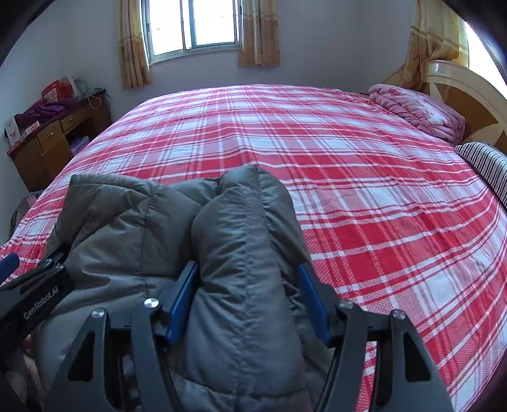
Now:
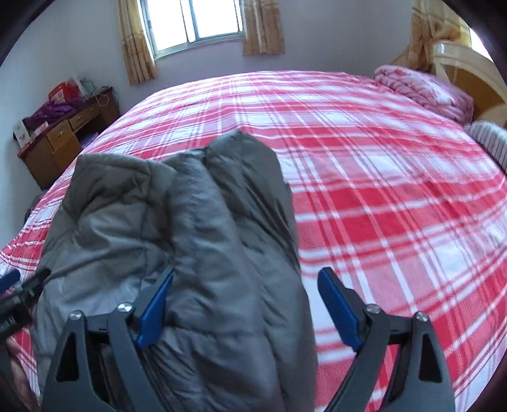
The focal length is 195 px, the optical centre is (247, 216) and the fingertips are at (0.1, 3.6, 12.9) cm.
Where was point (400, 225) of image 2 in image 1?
[398, 261]
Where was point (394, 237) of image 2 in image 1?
[393, 274]
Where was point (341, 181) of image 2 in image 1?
[345, 217]
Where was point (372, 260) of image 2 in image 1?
[374, 297]
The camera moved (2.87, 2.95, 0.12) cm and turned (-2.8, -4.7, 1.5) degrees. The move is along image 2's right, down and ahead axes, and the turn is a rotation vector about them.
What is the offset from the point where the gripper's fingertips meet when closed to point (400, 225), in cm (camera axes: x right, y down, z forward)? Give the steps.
Same point in image 1: (398, 261)
Lens distortion: too large to triangulate
Depth by eye ≈ 15.8 cm
Right of the camera ≈ 16.0 cm
Down from the camera ≈ 1.0 cm
From the fingertips = (right, down, depth) − fingertips = (16.0, 1.0, 15.8) − (0.1, 3.6, 12.9) = (15.9, -2.6, 2.9) cm
Would the fingertips close on that exact spot? no
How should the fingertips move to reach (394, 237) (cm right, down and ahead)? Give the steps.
Same point in image 1: (393, 274)
Lens distortion: too large to triangulate
Depth by eye ≈ 15.0 cm
Right of the camera ≈ 14.4 cm
Down from the camera ≈ 2.1 cm
From the fingertips = (right, down, depth) − fingertips = (14.4, 2.1, 15.0) − (0.1, 3.6, 12.9) = (14.3, -1.5, 2.1) cm
Would the fingertips close on that exact spot? no
